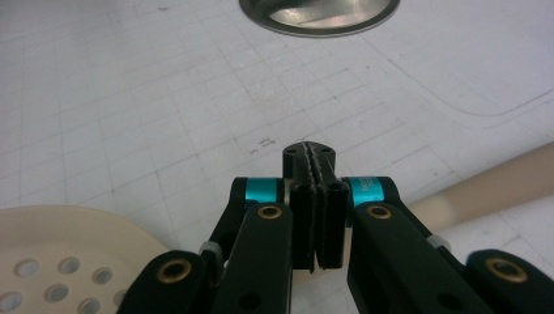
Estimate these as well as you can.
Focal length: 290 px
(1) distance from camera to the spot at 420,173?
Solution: 15.0 cm
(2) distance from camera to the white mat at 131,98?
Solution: 19.4 cm
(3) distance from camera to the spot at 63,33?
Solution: 24.7 cm
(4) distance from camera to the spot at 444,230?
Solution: 13.0 cm
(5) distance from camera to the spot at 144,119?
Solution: 18.2 cm
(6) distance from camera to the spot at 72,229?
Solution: 14.1 cm
